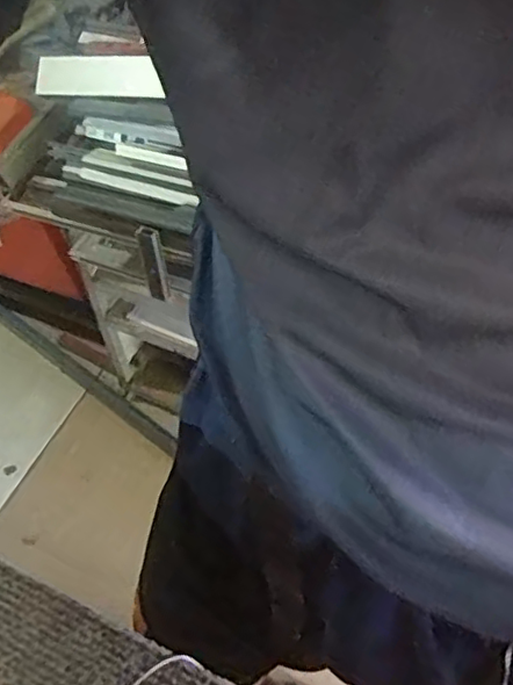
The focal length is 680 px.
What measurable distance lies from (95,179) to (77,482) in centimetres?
80.0

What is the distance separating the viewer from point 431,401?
0.253 meters

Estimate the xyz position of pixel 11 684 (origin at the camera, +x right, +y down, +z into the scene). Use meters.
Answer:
(-0.110, 0.150, 0.306)

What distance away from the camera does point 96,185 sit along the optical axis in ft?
3.297

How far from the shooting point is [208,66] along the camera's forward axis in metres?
0.218

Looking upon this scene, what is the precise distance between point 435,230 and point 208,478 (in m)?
0.302

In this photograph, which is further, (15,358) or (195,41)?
(15,358)

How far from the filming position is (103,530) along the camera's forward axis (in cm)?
149.4

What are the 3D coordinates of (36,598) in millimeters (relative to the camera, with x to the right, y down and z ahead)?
(-107, 122, 331)

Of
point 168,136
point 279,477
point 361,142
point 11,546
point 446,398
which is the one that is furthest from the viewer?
point 11,546

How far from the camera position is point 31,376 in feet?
5.464

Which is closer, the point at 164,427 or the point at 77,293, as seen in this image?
the point at 164,427

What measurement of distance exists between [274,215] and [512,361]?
0.093m

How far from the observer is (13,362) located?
1.666 m

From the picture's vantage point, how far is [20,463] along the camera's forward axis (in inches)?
60.84

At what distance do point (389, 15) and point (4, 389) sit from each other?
1.605 meters

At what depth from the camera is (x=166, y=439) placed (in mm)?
1642

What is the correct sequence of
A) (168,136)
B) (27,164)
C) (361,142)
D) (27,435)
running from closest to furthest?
(361,142) → (168,136) → (27,164) → (27,435)

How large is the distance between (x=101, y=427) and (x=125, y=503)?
7.77 inches

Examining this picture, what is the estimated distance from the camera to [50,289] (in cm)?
179.4

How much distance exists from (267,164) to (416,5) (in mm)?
74

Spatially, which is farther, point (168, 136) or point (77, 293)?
point (77, 293)

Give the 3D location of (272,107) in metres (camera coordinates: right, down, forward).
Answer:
(0.005, -0.077, 0.217)
